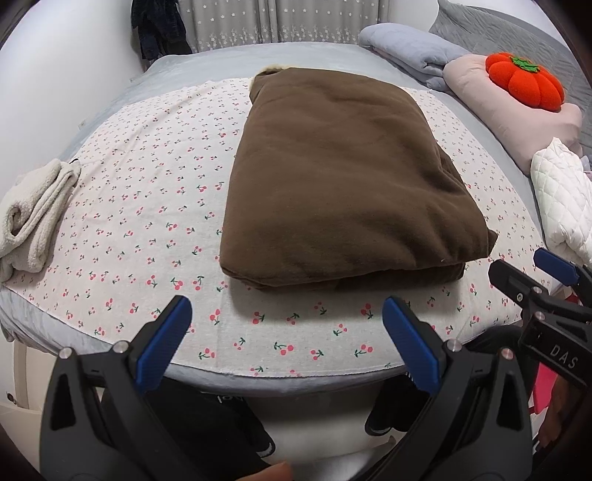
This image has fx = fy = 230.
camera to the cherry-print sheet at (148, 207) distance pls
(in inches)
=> Around 12.6 inches.
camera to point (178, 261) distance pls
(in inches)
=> That's 10.7 inches.
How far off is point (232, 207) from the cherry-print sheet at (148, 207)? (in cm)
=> It comes to 19.9 centimetres.
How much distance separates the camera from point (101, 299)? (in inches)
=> It's 9.3 inches away.
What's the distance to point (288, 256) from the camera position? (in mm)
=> Maybe 197 millimetres.
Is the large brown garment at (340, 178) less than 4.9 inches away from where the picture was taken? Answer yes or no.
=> No
